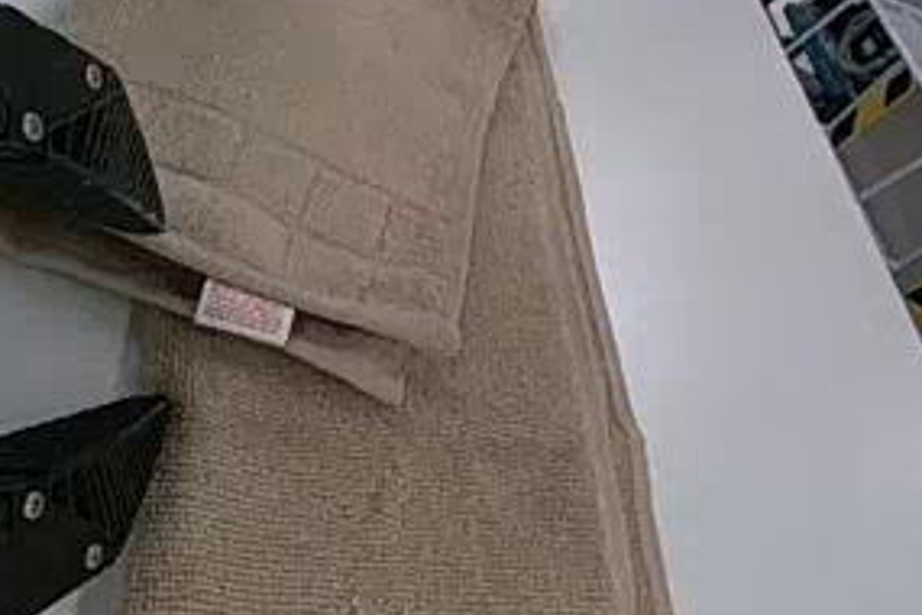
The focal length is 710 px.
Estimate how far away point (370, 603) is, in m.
0.198
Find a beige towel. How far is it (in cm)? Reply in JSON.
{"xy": [308, 43], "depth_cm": 28.7}
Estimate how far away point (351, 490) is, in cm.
21.2
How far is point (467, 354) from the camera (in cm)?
25.1
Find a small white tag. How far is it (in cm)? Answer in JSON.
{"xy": [237, 312], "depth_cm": 21.5}
